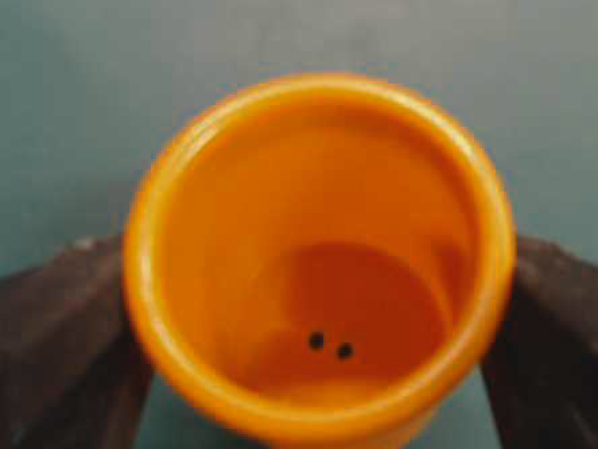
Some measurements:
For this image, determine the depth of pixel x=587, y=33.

Approx. 21.3 cm.

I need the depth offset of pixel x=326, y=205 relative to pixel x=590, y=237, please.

Approx. -3.9 cm.

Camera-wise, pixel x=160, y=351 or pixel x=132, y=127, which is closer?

Pixel x=160, y=351.

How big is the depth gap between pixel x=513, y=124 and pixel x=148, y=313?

Approx. 8.7 cm.

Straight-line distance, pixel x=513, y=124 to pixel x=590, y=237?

Approx. 3.3 cm.

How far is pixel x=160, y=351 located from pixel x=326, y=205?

Approx. 5.1 cm.

